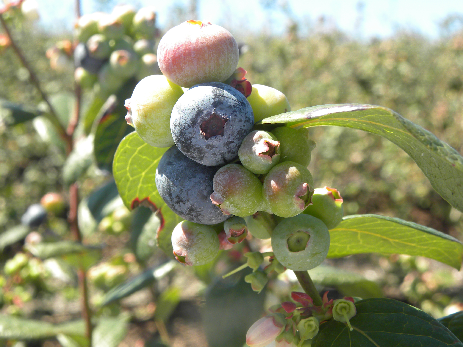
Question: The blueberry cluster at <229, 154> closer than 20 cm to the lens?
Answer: Yes.

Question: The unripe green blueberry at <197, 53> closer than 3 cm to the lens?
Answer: No.

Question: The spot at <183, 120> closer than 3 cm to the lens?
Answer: No.

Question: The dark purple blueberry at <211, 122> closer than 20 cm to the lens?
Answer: Yes.

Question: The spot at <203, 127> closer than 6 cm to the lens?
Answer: No.

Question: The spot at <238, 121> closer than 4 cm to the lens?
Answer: No.

